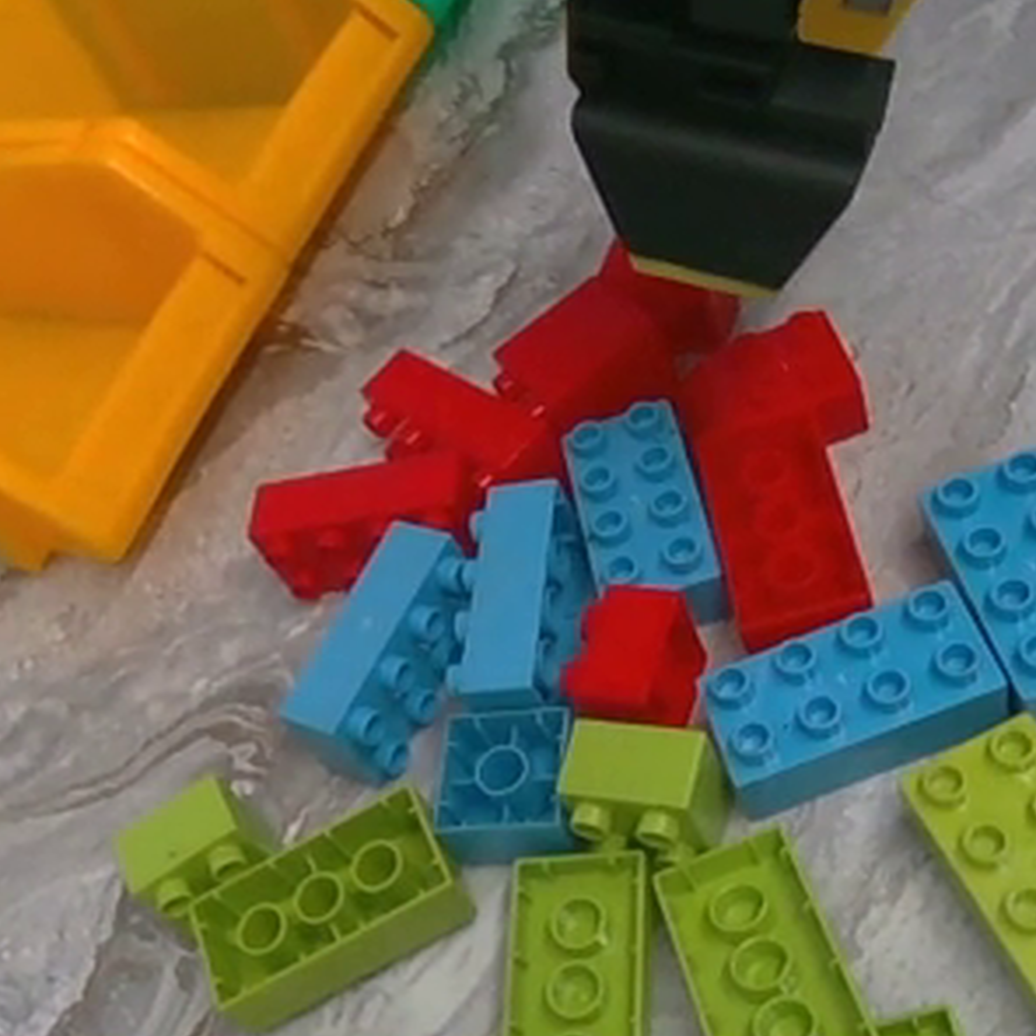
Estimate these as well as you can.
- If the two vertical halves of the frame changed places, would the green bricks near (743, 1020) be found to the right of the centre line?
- No
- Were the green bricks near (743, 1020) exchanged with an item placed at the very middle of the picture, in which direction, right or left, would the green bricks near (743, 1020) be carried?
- Left
